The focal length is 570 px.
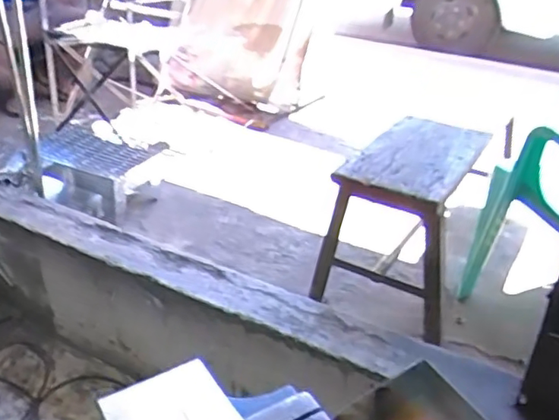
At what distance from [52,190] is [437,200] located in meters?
1.357

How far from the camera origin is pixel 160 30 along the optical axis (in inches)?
83.30

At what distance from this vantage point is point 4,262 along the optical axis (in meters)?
1.639

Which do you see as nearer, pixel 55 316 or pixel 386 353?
pixel 386 353

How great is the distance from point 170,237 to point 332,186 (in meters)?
0.784

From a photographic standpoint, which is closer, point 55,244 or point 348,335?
point 348,335

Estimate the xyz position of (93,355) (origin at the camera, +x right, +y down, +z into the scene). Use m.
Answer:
(-0.521, 0.406, 1.601)

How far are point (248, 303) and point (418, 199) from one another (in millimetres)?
435

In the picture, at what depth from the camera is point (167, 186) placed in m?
1.909

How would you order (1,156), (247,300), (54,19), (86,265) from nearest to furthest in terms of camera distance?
(247,300) < (86,265) < (1,156) < (54,19)

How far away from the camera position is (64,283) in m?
1.537

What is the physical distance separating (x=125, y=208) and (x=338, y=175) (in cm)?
85.7

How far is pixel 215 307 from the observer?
1.270 m

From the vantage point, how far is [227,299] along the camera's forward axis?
128.2 cm

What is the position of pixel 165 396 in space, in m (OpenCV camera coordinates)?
(-0.104, 0.169, 0.521)

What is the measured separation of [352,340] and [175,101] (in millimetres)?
1541

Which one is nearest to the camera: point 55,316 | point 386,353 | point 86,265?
point 386,353

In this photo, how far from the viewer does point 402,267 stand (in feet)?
5.114

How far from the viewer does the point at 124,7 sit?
83.11 inches

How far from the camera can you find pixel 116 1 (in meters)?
2.149

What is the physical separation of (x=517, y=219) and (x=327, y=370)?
3.324 ft

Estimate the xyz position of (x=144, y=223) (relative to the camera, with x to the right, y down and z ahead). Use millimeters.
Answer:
(-420, 41, 1785)

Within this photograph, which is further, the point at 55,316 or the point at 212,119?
the point at 212,119
